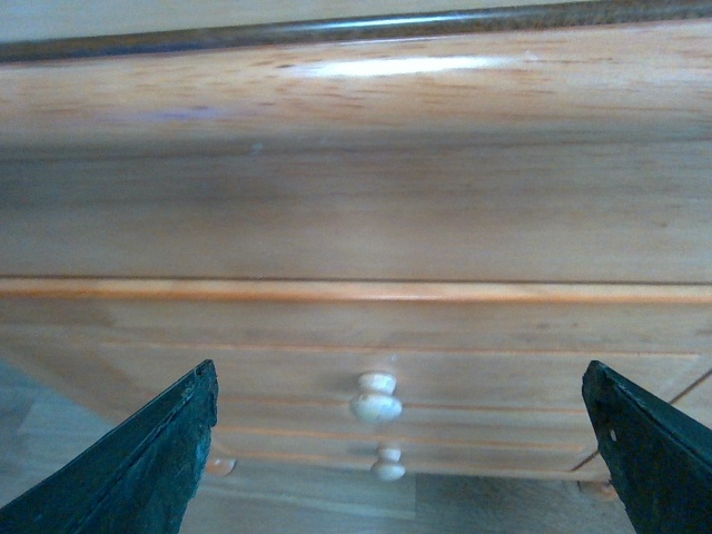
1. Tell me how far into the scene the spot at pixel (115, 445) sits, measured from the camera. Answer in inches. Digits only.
3
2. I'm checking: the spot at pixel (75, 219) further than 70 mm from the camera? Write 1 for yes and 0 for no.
1
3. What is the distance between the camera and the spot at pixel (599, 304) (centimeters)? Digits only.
15
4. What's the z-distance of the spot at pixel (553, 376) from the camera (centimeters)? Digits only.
20
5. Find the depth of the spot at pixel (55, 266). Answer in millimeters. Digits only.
171
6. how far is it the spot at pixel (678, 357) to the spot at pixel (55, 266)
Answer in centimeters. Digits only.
25
